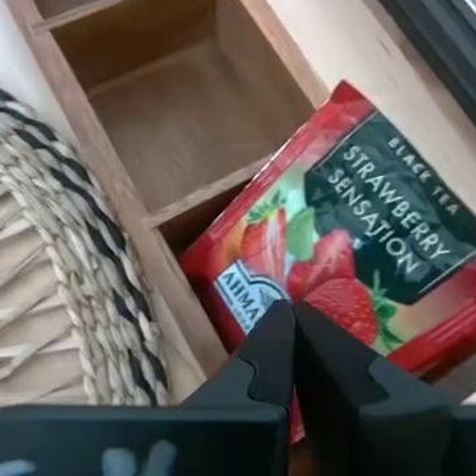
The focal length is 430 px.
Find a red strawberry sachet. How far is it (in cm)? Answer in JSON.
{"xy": [347, 236], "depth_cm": 11.2}
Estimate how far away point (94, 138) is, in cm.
13.1
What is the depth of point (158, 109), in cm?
17.8
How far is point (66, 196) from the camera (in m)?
0.17
